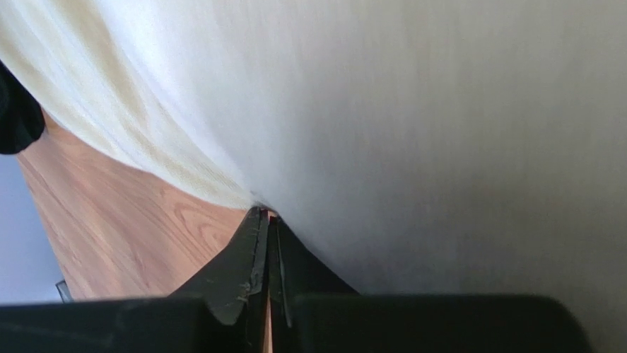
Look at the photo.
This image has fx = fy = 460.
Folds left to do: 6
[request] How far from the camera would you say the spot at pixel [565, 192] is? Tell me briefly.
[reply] From the lens, the spot at pixel [565, 192] is about 8.3 centimeters away.
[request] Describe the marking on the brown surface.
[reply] It has a wood-grain pattern of wavy, darker lines.
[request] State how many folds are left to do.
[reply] There are 6 folds left to do.
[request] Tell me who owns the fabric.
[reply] I can't tell who owns the fabric from this photo.
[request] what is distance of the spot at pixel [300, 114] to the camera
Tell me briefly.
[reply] The range from the camera to the spot at pixel [300, 114] is 11.5 centimeters.
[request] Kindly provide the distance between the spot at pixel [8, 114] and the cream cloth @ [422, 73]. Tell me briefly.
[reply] The distance from the spot at pixel [8, 114] to the cream cloth @ [422, 73] is 34.9 centimeters.
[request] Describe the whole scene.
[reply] A pale, cream-white fabric fills most of the view, very close to the camera. The dark gripper reaches in from the bottom with its tips at the fabric's lower edge. A brown wood-grain surface shows on the left, with a black object partly in view at the left edge.
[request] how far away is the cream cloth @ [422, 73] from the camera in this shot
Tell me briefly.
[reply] Along the camera's viewing axis, the cream cloth @ [422, 73] is 9.0 centimeters out.
